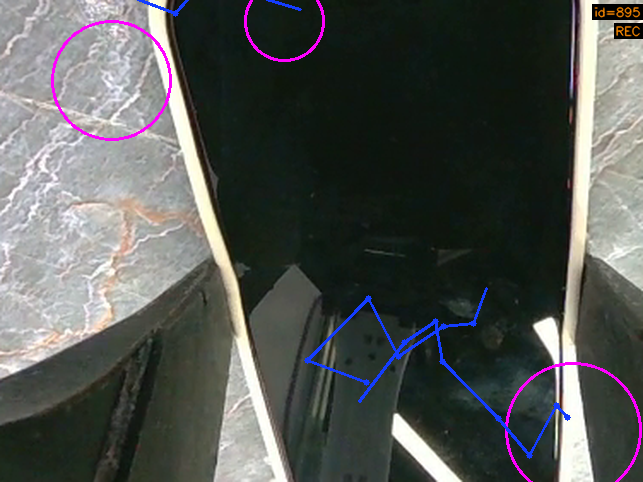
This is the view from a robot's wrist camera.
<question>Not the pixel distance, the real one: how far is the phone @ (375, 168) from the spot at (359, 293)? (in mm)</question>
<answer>about 30 millimeters</answer>
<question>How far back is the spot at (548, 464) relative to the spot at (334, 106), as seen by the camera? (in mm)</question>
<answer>about 44 millimeters</answer>
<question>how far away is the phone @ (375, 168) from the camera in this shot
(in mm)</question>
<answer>about 127 millimeters</answer>
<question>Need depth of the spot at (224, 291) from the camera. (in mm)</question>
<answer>about 142 millimeters</answer>
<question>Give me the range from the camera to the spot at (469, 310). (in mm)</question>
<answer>about 143 millimeters</answer>
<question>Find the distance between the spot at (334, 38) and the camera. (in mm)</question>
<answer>about 114 millimeters</answer>
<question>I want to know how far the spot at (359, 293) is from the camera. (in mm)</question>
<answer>about 144 millimeters</answer>
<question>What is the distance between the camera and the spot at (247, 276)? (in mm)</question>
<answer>about 146 millimeters</answer>
